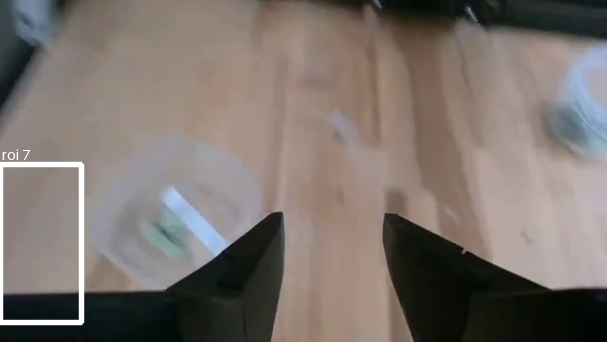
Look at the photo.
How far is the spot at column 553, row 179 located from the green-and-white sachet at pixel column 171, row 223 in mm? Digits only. 334
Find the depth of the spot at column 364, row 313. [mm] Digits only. 215
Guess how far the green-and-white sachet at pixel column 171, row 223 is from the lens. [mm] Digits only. 228
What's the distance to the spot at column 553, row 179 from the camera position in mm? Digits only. 280
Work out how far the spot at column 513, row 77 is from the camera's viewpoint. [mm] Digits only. 333
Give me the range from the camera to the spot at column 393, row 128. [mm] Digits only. 287
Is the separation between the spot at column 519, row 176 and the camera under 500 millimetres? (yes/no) yes
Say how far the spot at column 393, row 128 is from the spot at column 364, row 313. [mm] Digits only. 162
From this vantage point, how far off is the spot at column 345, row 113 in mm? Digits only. 289
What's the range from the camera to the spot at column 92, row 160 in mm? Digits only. 244
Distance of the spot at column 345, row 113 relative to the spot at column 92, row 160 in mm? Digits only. 218
